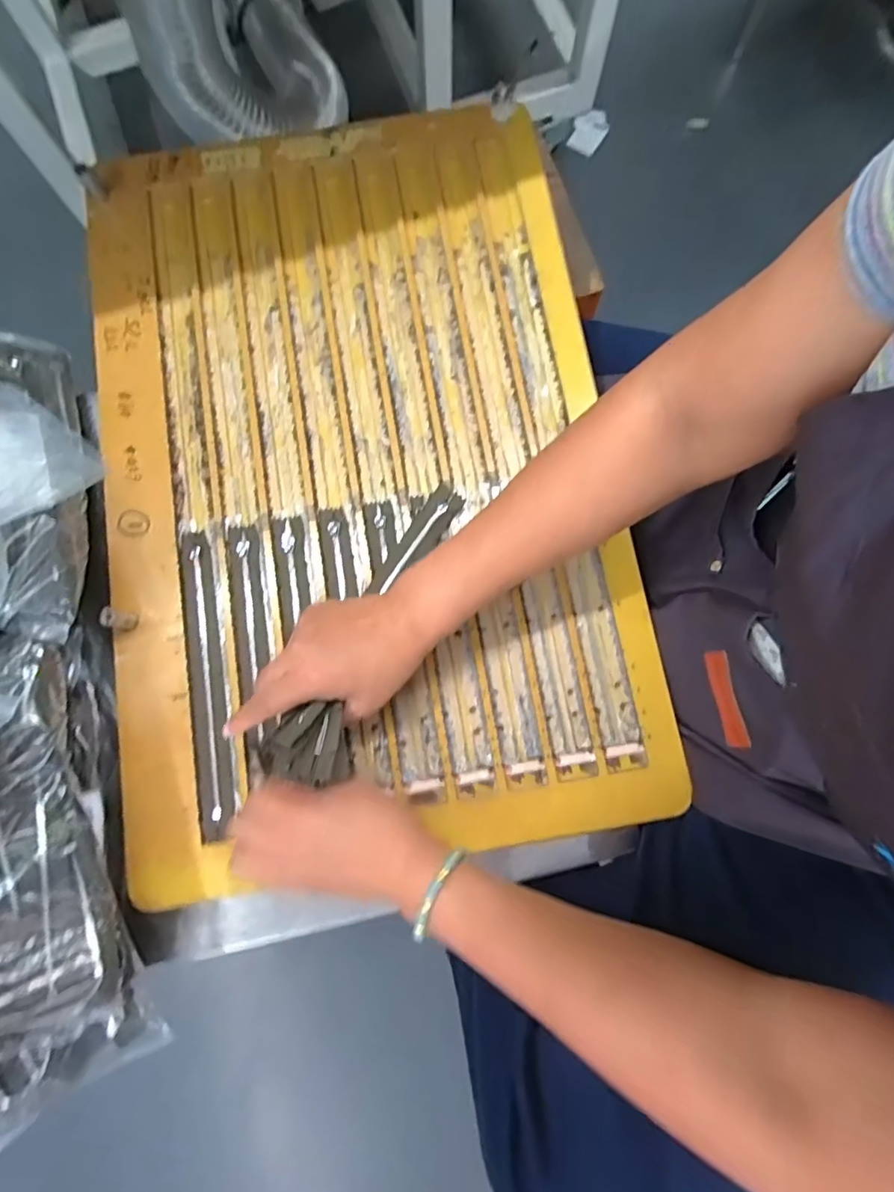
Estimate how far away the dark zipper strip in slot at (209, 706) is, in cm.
45.1
